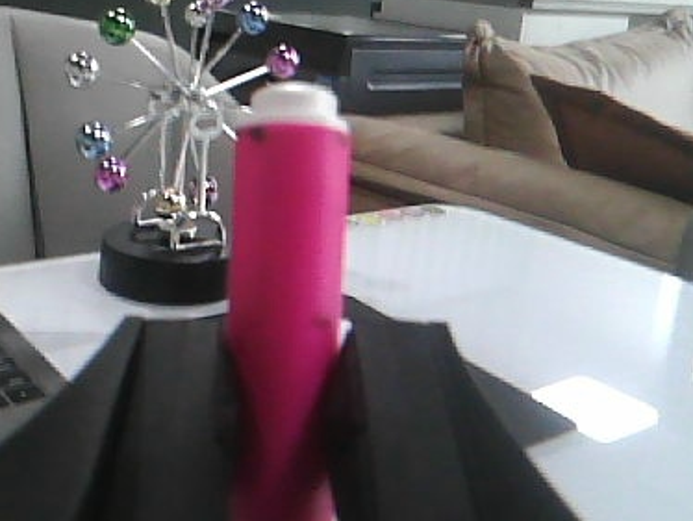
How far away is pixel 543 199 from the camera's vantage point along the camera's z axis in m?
1.319

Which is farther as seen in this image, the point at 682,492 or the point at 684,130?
the point at 684,130

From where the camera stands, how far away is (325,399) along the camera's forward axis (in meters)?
0.112

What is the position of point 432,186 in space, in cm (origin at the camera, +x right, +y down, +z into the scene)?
(13.6, -11.8, 144.5)

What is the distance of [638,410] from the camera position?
1.743ft

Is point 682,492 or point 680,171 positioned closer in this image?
point 682,492

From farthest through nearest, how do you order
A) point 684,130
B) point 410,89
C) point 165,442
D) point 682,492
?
1. point 410,89
2. point 684,130
3. point 682,492
4. point 165,442

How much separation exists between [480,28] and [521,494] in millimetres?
1685

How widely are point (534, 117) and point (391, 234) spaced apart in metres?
0.920

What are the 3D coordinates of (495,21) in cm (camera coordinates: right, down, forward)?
(36.5, -58.4, 221.5)

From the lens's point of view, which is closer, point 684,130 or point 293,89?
point 293,89

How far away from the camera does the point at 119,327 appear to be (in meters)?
0.109

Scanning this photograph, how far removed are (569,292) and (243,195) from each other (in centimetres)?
62.8

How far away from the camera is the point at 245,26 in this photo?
0.618 meters

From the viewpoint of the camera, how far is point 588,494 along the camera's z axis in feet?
1.456

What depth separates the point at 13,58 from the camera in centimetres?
83.7

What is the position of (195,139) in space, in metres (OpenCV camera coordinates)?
(-0.104, -0.083, 0.619)

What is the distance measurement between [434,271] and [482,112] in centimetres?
105.0

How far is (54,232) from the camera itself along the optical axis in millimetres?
827

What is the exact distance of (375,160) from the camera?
5.037 ft

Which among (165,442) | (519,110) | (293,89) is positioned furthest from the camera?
(519,110)

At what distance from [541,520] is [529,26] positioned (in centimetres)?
220.5

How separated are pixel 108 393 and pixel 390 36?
1.898 m
